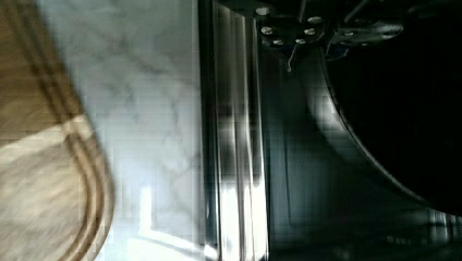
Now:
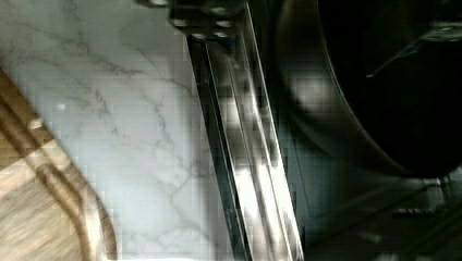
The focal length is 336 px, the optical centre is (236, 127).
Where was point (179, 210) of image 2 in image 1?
[176, 193]
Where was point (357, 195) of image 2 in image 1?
[347, 216]
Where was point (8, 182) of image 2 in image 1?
[44, 140]
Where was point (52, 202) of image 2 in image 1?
[72, 163]
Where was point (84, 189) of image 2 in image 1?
[98, 157]
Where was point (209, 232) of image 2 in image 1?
[199, 218]
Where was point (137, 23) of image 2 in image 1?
[171, 33]
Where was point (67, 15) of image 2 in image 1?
[115, 21]
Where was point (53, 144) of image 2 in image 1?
[83, 117]
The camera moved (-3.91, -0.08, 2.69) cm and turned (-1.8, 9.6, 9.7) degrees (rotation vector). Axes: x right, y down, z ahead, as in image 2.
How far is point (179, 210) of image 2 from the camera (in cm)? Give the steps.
Same point in image 1: (176, 193)
Lens distortion: small
Corrected for the turn = (176, 193) rotated by (1.8, -9.6, -9.7) degrees = (128, 199)
Disparity in x = 128 - 179 = -51 px
Pixels from centre = 128 - 236 = -108 px
Depth = (focal length * move right - pixels from centre * move ahead) / disparity = (336 * (-3.91) - (-108) * 2.69) / (-51) = (-1313.76 - (-290.52)) / (-51) = -1023.24 / (-51) = 20.1 cm
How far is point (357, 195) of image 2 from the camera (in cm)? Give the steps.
Same point in image 1: (347, 216)
Lens distortion: small
Corrected for the turn = (347, 216) rotated by (1.8, -9.6, -9.7) degrees = (299, 187)
Disparity in x = 299 - 357 = -58 px
Pixels from centre = 299 - 236 = 63 px
Depth = (focal length * move right - pixels from centre * move ahead) / disparity = (336 * (-3.91) - 63 * 2.69) / (-58) = (-1313.76 - 169.47) / (-58) = -1483.23 / (-58) = 25.6 cm
